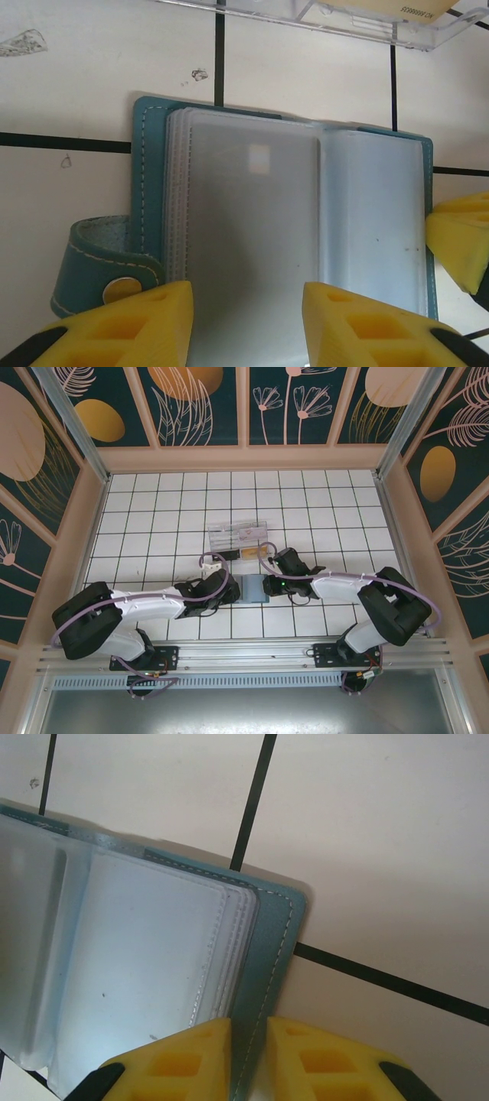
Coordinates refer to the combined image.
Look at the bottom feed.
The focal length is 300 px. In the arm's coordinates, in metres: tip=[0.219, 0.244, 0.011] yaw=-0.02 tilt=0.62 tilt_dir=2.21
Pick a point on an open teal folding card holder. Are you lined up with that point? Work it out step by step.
Open teal folding card holder: at (152, 963)
Where the gripper would land if lowered vertically: (250, 1032)
Gap right in the image ≈ -0.028 m
Gap up in the image ≈ 0.021 m
Image right, in the arm's axes = (cos(yaw), sin(yaw)) = (cos(-0.02), sin(-0.02)) = (1.000, -0.020)
Image up, in the arm's axes = (-sin(yaw), cos(yaw)) = (0.020, 1.000)
Move = gap right × image right + gap up × image up = -0.028 × (1.000, -0.020) + 0.021 × (0.020, 1.000) = (-0.028, 0.022) m
Goal = tip + move = (0.219, 0.244) + (-0.028, 0.022) = (0.191, 0.266) m
Distance to move = √((-0.028)² + 0.022²) = 0.036 m
Lined up (within 0.02 m)? 0.036 ≥ 0.02, so no
